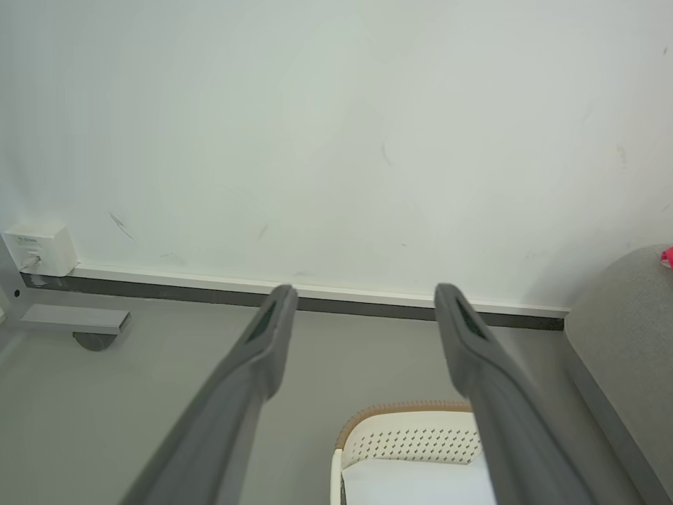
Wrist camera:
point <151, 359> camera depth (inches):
25.1
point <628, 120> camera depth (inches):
21.7
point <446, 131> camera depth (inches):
22.4
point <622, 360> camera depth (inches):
20.2
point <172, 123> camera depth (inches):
22.5
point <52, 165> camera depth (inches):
24.1
